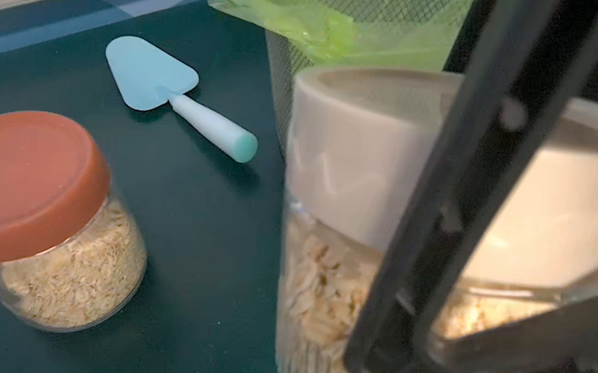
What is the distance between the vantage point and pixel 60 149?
0.781ft

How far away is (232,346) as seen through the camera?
0.952ft

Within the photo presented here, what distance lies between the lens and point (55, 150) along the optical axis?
0.238 meters

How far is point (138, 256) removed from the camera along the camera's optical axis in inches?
11.50

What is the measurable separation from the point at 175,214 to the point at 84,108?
144 millimetres

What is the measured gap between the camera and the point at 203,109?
1.256 ft

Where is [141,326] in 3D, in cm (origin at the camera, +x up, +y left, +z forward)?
(-8.4, 9.8, 29.9)

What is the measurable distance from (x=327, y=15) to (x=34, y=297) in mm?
200

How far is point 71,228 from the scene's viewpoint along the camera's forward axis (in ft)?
0.744

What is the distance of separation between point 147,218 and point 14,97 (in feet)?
0.602

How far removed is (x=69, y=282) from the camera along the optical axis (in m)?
0.244

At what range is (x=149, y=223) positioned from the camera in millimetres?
343

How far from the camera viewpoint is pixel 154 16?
50.3cm

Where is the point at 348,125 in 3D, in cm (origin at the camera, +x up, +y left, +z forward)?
(0.9, -0.9, 7.2)

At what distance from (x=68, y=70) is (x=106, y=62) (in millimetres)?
32

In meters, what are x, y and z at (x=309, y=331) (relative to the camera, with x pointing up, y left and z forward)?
(-0.029, -0.003, 0.092)

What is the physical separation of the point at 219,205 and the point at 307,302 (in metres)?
0.270
